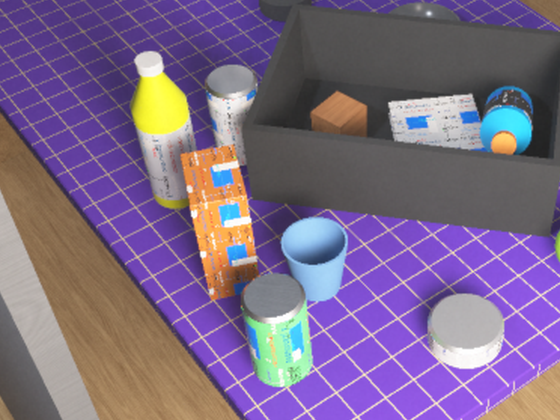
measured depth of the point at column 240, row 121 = 1.23 metres
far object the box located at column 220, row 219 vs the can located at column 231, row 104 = the can
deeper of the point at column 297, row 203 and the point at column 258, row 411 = the point at column 297, row 203
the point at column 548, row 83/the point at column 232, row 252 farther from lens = the point at column 548, row 83
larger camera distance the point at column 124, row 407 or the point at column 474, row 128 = the point at column 124, row 407
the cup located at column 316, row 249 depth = 1.14 metres
